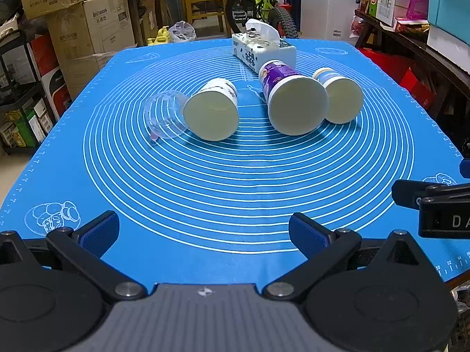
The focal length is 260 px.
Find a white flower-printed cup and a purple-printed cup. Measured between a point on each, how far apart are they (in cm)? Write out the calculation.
White flower-printed cup: pixel (213, 109), depth ≈ 30.7 cm
Purple-printed cup: pixel (292, 99), depth ≈ 29.6 cm
Gap in the image plane ≈ 9.6 cm
Depth gap = 30.7 - 29.6 = 1.1 cm
Total distance = √(gap in the image plane² + depth gap²) = √(9.6² + 1.1²) = 9.7 cm
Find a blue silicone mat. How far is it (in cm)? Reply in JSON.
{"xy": [205, 195], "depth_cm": 26.6}
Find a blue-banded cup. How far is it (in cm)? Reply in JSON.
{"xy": [340, 95], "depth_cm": 31.4}
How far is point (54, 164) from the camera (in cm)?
32.4
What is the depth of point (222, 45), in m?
0.635
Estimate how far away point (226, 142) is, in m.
0.330
